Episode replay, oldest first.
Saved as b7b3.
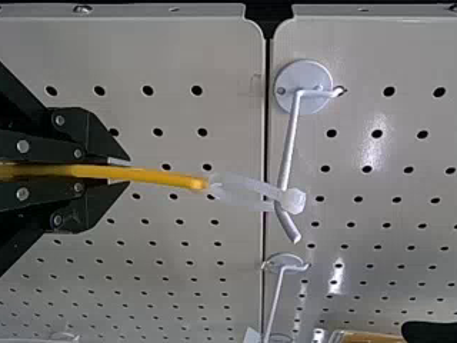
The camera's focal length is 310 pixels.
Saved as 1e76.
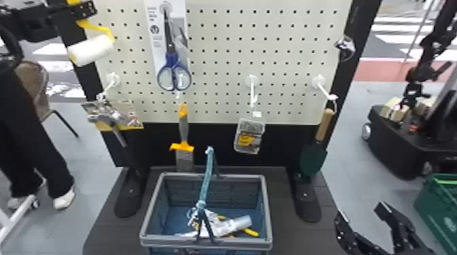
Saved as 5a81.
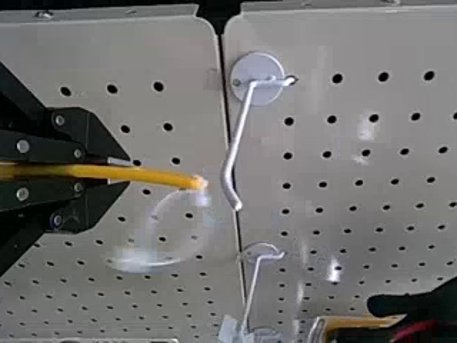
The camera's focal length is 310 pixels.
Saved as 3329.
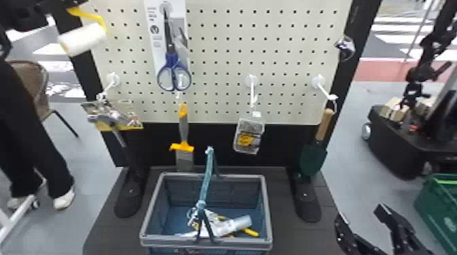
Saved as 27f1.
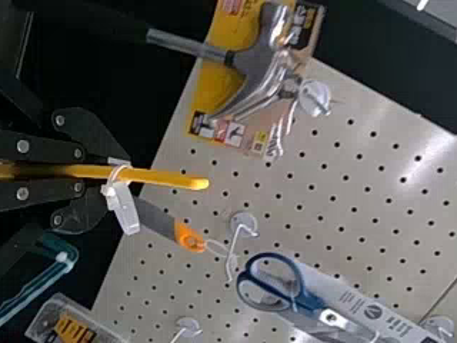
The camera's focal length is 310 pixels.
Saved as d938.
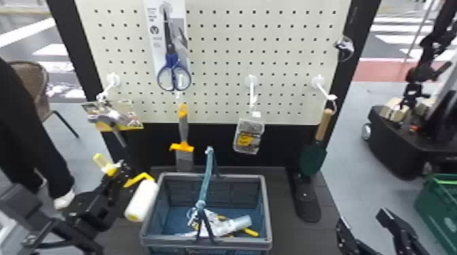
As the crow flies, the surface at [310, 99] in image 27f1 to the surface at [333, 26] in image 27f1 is 122 millimeters.
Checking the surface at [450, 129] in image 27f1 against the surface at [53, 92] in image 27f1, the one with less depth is the surface at [450, 129] in image 27f1.
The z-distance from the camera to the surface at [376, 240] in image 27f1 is 362 millimeters.
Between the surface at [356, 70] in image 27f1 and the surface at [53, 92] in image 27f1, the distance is 377 millimeters.
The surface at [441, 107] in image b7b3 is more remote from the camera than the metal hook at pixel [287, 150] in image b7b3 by 36 millimeters.
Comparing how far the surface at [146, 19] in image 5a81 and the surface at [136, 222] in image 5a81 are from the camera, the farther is the surface at [136, 222] in image 5a81.
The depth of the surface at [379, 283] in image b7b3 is 294 millimeters.
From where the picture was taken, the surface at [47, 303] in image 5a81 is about 364 millimeters away.
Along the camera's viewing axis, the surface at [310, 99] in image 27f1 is 264 millimeters out.
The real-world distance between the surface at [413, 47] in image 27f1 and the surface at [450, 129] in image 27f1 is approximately 101 millimeters.
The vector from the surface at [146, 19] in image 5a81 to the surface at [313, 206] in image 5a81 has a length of 183 millimeters.
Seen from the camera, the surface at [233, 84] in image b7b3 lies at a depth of 179 millimeters.
